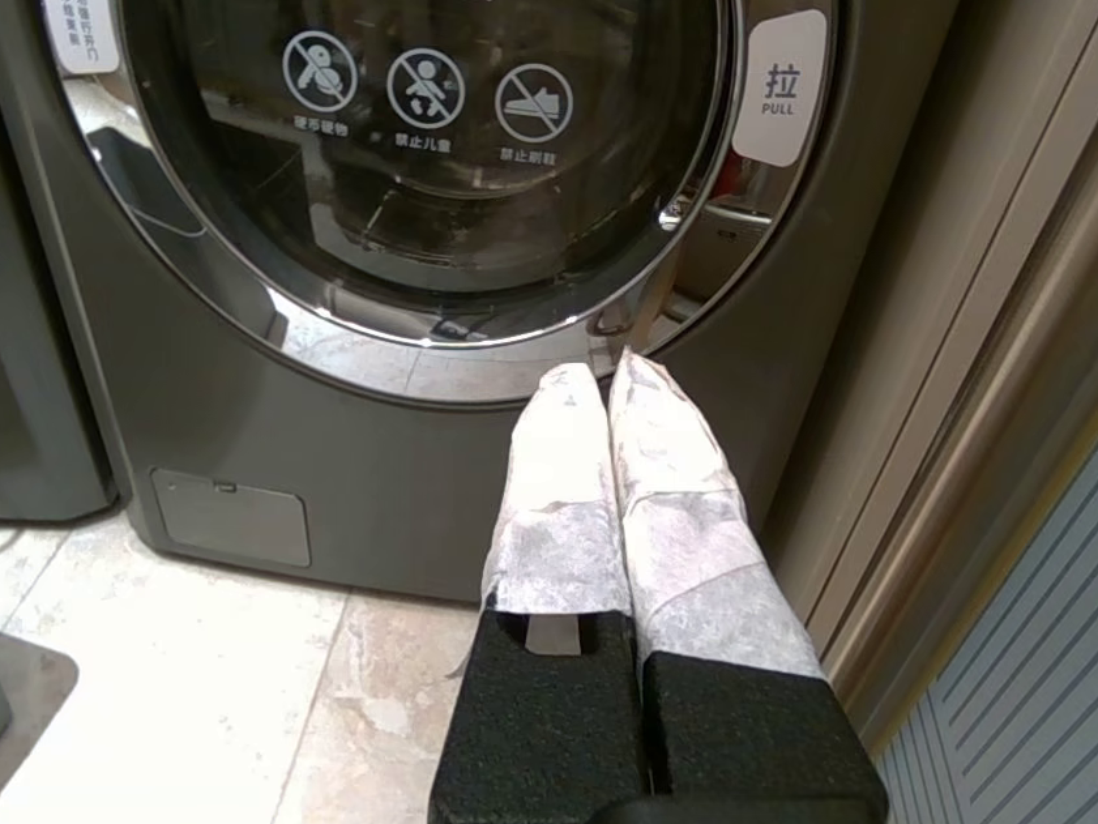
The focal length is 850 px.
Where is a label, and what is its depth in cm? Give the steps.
Pixel: (789, 39)
Edges: (768, 163), (793, 15)
Apparent size = √((793 − 768)² + (163 − 15)²) = 150 px
Physical size ≈ 9.5 cm
Depth = focal length × physical size ÷ apparent size = 850 × 9.5 ÷ 150 = 53.8 cm
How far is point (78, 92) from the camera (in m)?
0.60
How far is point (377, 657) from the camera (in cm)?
87.2
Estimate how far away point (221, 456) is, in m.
0.82
